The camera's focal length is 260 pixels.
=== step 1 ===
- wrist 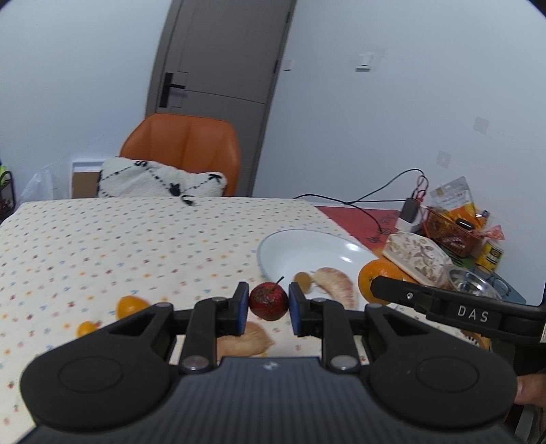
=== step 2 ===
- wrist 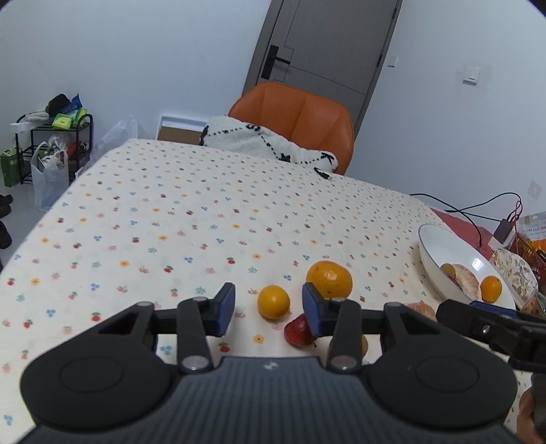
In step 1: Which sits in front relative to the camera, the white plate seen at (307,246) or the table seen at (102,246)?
The table.

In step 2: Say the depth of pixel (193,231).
Depth: 237 millimeters.

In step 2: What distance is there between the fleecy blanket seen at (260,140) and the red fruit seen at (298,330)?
It's about 732 millimeters.

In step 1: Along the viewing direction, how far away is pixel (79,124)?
The camera is 1153 millimeters from pixel (79,124).

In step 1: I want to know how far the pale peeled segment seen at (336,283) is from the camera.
It's 321 millimeters away.

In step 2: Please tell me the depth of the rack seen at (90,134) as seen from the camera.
Roughly 1320 millimeters from the viewpoint.

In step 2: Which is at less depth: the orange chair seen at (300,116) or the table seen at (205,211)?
That would be the table.

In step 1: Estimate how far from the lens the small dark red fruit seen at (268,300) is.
Its depth is about 133 millimeters.

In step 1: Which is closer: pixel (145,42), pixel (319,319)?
I'd say pixel (319,319).

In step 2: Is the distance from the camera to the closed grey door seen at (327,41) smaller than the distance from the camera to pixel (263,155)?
Nope.

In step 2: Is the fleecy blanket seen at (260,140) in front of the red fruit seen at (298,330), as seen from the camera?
Nope.

